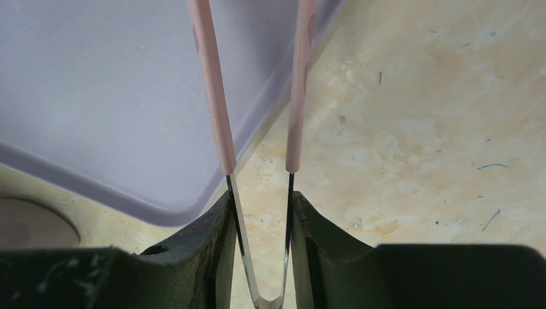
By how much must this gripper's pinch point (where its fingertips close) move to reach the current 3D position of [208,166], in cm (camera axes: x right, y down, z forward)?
(-4.1, -1.3, 4.7)

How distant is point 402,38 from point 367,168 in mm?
85

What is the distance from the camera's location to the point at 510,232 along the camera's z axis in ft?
0.713

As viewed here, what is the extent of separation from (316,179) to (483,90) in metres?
0.111

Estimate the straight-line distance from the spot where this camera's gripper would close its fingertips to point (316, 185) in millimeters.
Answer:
63

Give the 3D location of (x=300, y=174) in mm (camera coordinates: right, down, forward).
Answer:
(19, 12, 196)

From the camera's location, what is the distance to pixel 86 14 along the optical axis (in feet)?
0.466

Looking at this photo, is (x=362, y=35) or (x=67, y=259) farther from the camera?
(x=362, y=35)

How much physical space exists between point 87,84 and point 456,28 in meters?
0.205

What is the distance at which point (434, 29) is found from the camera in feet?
0.453

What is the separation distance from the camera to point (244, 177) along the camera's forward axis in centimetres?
20.1

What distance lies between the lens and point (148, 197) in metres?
0.217

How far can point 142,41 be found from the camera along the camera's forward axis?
0.486 ft

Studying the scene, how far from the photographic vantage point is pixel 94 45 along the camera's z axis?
15.1 centimetres

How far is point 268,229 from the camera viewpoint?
0.762 feet

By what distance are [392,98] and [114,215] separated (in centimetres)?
23.1

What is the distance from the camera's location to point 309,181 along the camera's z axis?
20.0 cm

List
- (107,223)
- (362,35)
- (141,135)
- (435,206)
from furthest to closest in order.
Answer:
(107,223)
(435,206)
(141,135)
(362,35)

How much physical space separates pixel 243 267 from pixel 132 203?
0.386 feet

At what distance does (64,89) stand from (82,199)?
0.329 feet

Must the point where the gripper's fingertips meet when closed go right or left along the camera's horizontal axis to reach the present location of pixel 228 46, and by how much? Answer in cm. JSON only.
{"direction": "left", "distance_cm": 2.0}

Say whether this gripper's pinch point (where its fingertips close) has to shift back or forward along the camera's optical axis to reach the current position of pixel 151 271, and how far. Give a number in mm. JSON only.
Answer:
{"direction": "back", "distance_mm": 109}

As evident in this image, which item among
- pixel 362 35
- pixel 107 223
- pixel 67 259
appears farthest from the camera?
pixel 107 223

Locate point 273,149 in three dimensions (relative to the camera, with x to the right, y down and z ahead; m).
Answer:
(0.000, -0.004, 0.186)

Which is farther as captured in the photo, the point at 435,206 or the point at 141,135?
the point at 435,206

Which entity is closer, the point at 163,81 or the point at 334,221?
the point at 163,81

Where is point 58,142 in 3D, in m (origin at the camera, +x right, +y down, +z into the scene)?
(-0.149, -0.010, 0.191)
